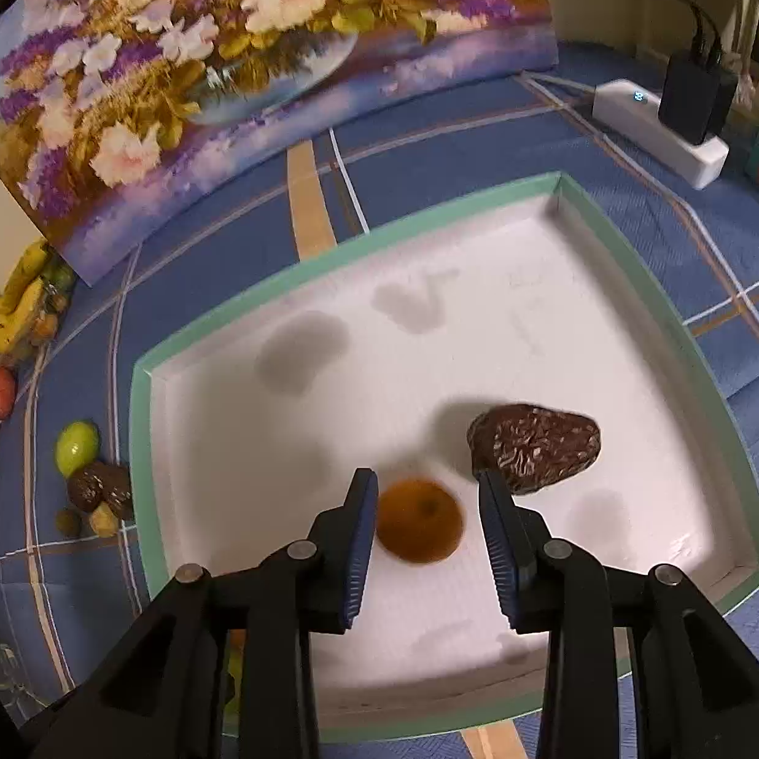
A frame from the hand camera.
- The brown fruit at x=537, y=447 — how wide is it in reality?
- 3.3 cm
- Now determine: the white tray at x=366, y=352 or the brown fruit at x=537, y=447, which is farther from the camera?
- the white tray
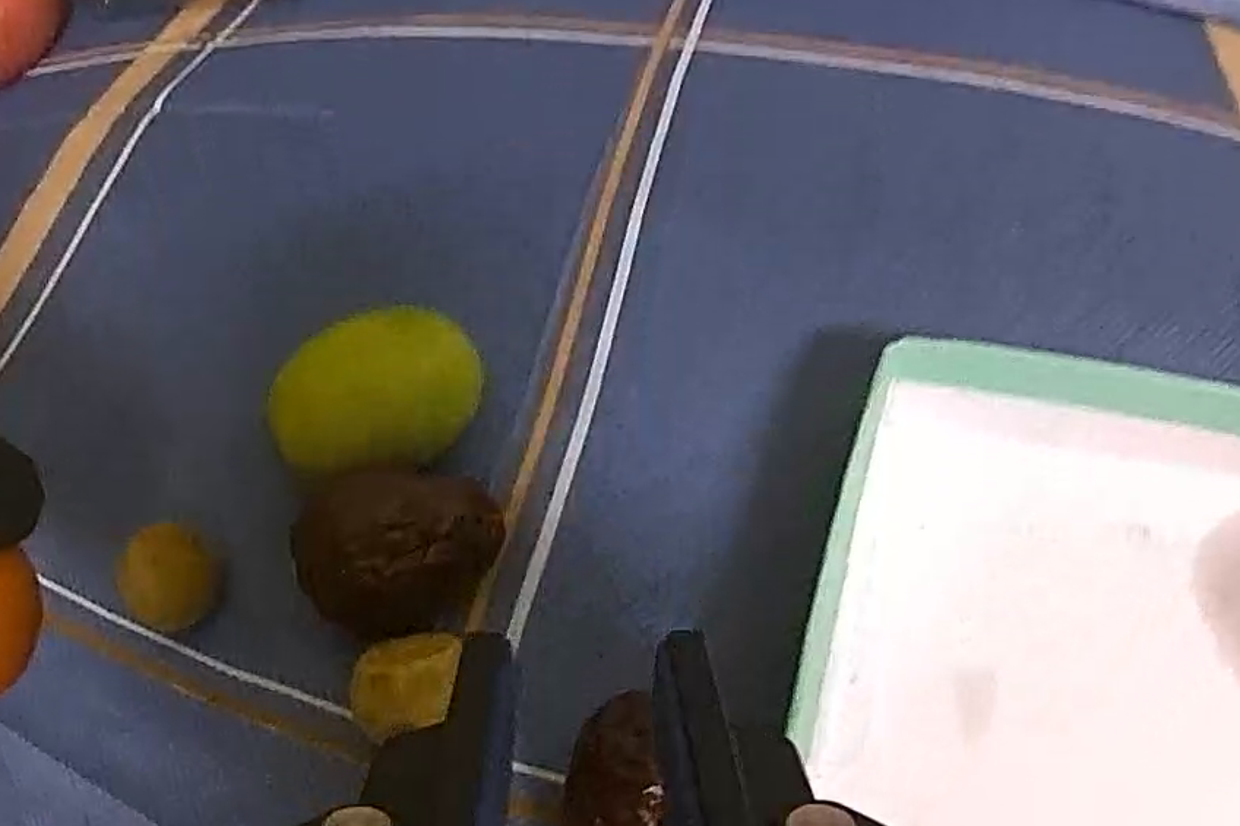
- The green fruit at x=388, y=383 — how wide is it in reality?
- 3.5 cm
